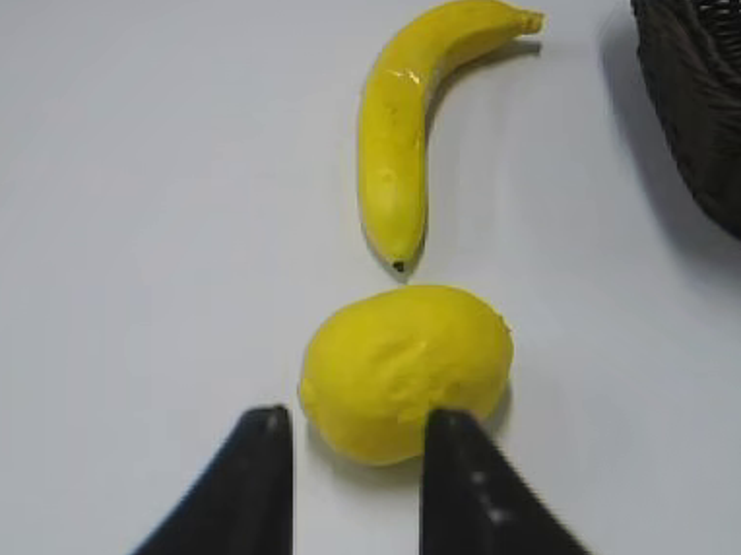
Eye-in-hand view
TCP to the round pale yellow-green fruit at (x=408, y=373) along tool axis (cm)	21
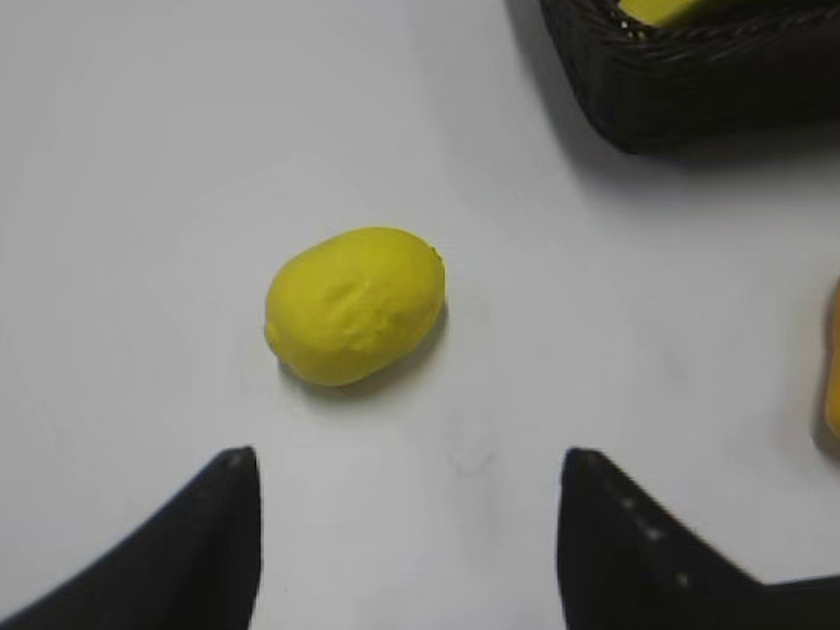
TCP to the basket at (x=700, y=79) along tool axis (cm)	26
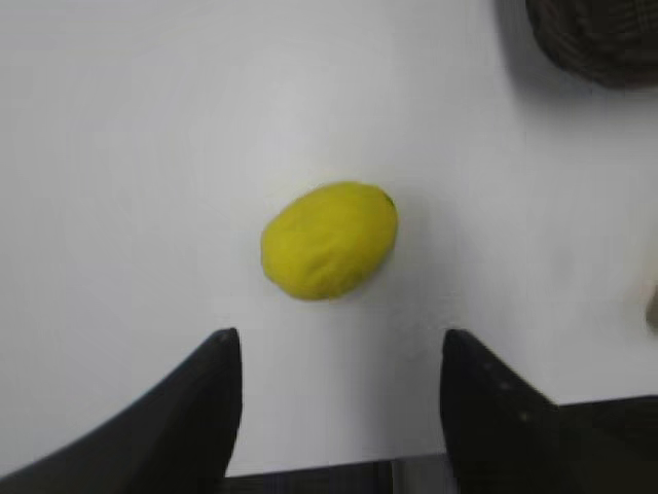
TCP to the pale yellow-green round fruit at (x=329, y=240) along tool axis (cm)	16
